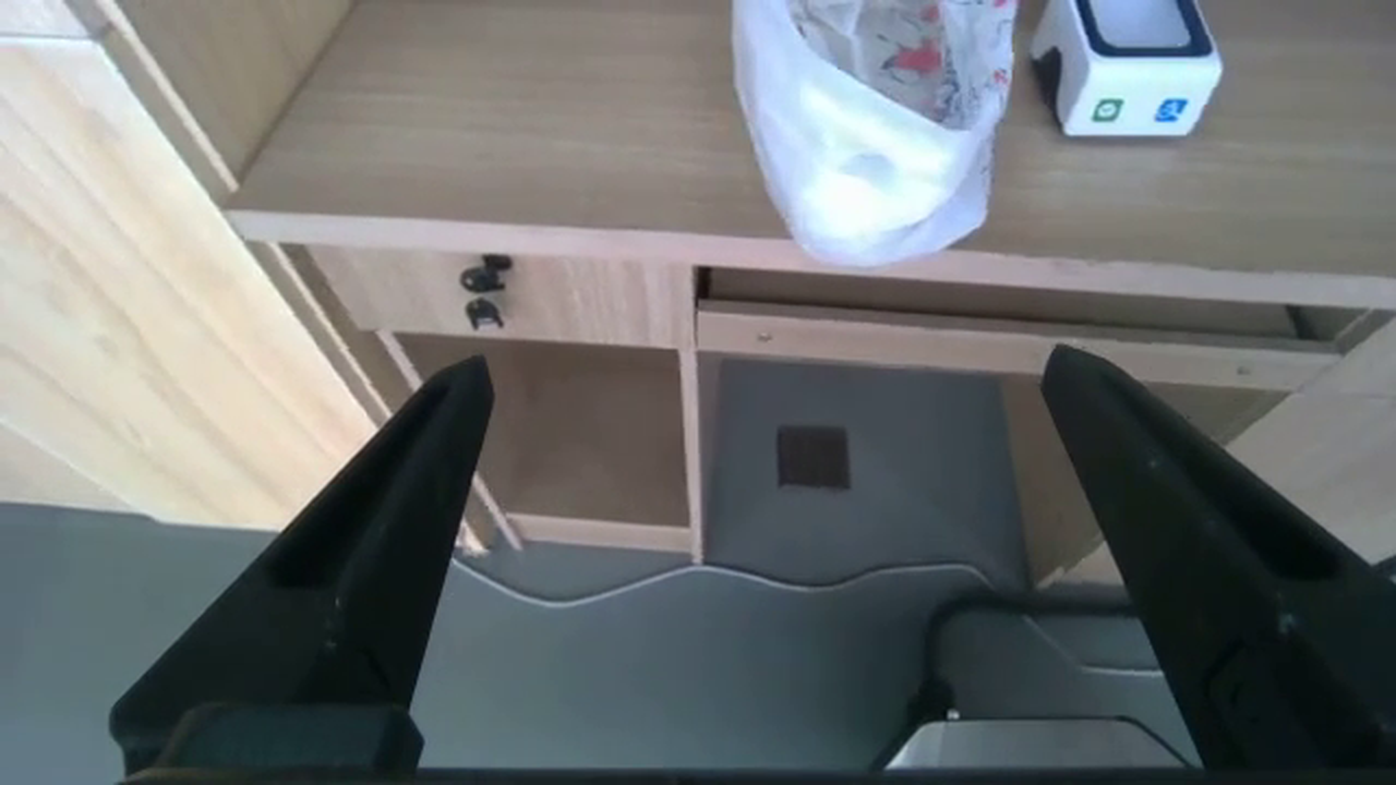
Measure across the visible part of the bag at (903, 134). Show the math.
Physical size ≈ 13.8 cm
Edges: (751, 134), (995, 134)
Size in pixels = 995 - 751 = 244 px
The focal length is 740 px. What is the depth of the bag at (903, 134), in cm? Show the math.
Depth = focal length · physical size / size in pixels = 740 · 13.8 / 244 = 41.9 cm
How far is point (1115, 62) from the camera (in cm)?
49.7
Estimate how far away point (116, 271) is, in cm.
58.3
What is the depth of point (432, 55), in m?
0.598
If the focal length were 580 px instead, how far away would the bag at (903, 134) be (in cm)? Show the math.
Depth = focal length · physical size / size in pixels = 580 · 13.8 / 244 = 32.8 cm
